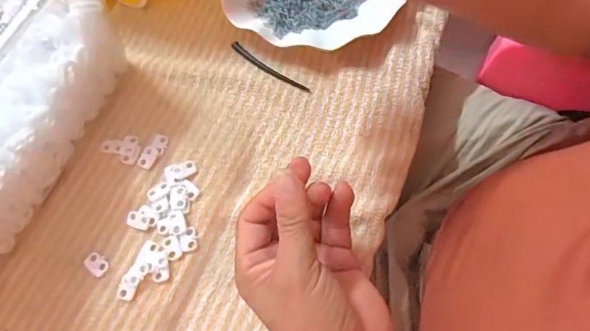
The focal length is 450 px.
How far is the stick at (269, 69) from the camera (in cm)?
40.7
